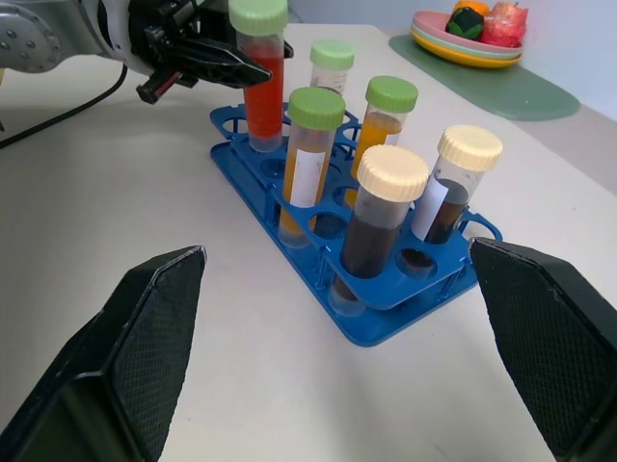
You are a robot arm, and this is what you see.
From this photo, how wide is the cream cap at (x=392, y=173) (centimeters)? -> 3.3 centimeters.
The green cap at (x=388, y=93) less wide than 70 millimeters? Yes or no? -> Yes.
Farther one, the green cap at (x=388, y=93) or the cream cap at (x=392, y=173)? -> The green cap.
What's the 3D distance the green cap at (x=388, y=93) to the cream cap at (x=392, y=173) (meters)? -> 0.093 meters.
